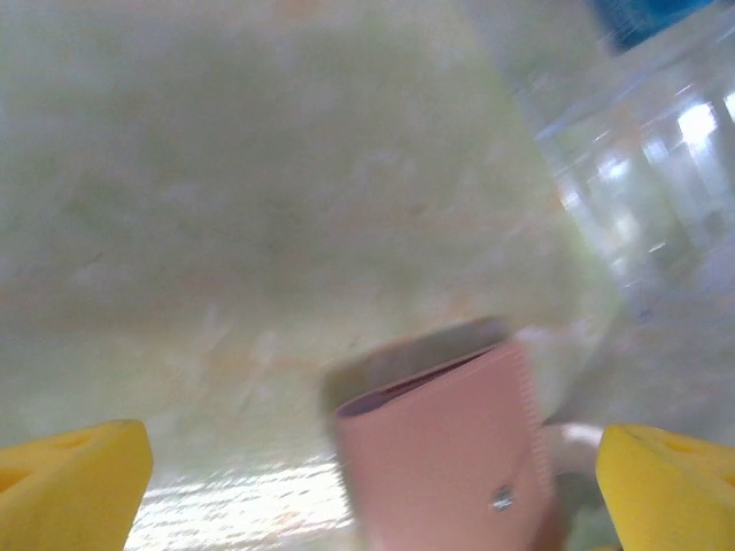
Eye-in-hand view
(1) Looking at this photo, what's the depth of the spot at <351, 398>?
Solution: 6.2 inches
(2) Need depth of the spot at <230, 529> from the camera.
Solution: 5.7 inches
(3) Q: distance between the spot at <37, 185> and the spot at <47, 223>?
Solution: 0.4 inches
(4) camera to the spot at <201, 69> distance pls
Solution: 5.4 inches
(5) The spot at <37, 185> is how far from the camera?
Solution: 4.9 inches
